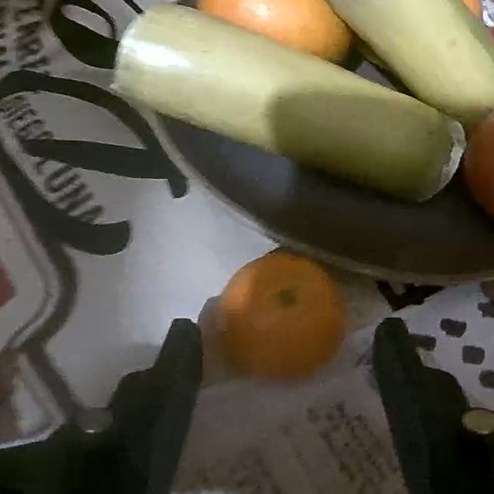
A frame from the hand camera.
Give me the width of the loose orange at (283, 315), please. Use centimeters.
Maybe 3.3cm.
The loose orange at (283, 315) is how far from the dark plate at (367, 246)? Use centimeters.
3.9cm
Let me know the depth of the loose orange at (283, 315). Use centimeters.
I'd estimate 11.5cm.
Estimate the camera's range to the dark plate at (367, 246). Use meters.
I'd say 0.140m.
